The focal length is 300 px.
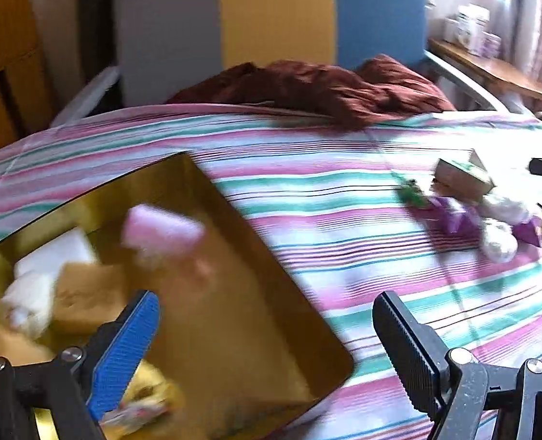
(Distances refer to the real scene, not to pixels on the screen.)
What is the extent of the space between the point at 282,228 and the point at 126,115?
405 millimetres

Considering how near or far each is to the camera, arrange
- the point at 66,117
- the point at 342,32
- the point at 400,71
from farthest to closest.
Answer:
the point at 342,32, the point at 400,71, the point at 66,117

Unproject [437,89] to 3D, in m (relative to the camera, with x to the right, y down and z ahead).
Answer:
(0.462, -0.354, 0.666)

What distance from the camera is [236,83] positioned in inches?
21.28

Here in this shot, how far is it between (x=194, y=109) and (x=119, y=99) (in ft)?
2.079

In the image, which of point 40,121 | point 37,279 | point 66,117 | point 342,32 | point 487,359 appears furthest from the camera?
point 40,121

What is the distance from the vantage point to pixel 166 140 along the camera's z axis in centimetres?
42.7

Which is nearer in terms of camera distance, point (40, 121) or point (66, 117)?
point (66, 117)

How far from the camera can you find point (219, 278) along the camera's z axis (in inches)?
10.46

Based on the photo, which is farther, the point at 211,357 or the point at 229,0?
the point at 229,0

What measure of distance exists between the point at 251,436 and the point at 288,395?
42mm

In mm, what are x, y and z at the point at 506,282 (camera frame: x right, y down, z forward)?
(259, 71, 244)

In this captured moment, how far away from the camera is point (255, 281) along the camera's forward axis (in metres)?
0.262

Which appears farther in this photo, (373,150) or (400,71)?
(400,71)

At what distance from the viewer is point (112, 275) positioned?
0.233 m

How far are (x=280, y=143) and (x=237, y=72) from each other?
0.300m

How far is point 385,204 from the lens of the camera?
32.7 cm

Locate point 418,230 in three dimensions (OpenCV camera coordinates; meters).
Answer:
(0.162, 0.013, 0.298)

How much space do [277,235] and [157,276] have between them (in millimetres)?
125

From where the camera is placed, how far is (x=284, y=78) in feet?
1.462

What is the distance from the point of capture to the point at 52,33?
873 mm

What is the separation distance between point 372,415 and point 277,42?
38.74 inches

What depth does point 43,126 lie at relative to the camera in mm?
974
